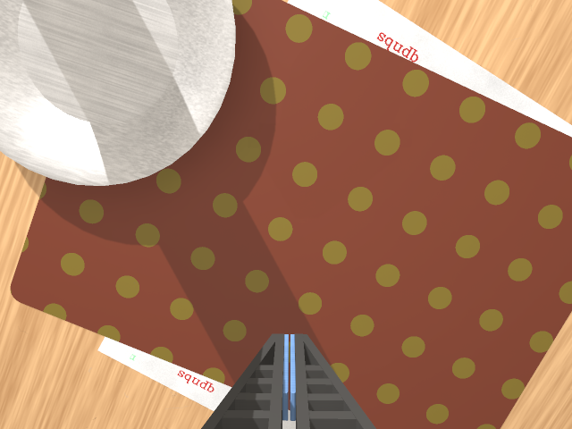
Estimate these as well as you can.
pixel (203, 367)/the plate @ (110, 83) closer to camera = plate @ (110, 83)
Euclidean distance pixel (507, 77) to the plate @ (110, 83) (cm) = 24.8
pixel (74, 225) depth from viewpoint (cm) = 27.8
viewer distance to pixel (526, 353) (cm) = 29.2
pixel (290, 216) distance to camera (cm) = 27.5
more distant: pixel (189, 422) or pixel (507, 77) = pixel (189, 422)
pixel (470, 96) distance from viewpoint (cm) = 26.0
